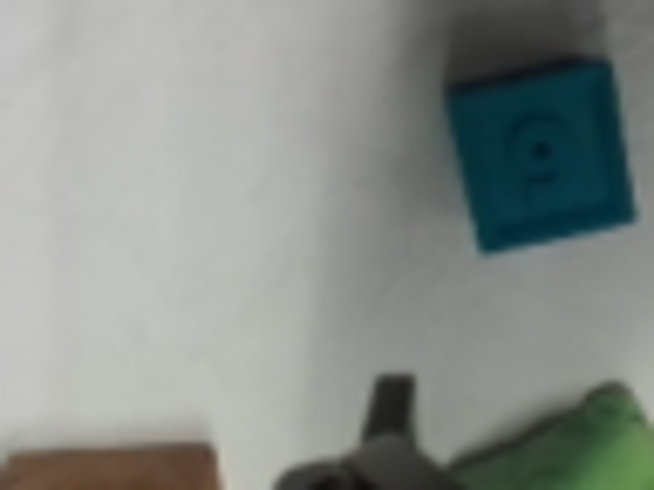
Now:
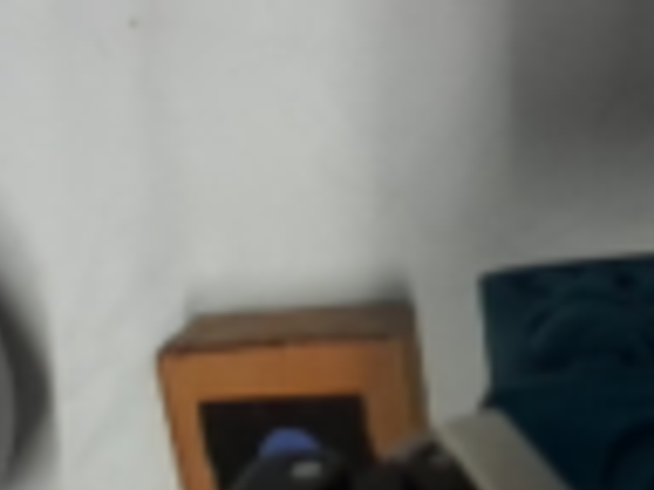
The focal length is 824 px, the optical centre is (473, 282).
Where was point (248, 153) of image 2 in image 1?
[61, 315]
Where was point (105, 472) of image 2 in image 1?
out of view
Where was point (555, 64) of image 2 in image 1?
[338, 252]
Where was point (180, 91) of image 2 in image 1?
out of view
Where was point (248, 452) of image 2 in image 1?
out of view
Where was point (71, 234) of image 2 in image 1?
out of view
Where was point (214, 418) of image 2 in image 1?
out of view
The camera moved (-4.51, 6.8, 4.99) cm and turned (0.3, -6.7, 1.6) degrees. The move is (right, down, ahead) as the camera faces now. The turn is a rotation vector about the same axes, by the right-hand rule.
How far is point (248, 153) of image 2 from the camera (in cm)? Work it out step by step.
Same point in image 1: (61, 315)
Lens distortion: small
With the camera's turn undone = (61, 315) rotated by (-0.3, 6.7, -1.6) degrees = (176, 327)
Shift in y = 327 - 153 = 174 px
Pixels from centre = 327 - 282 = 45 px
Depth = (focal length * move down - pixels from centre * move ahead) / shift = (824 * 6.8 - 45 * 4.99) / 174 = (5603.2 - 224.55) / 174 = 5378.65 / 174 = 30.9 cm
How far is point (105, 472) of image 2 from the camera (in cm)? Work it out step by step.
Same point in image 1: out of view, so can't triangulate
Estimated depth: about 34.6 cm
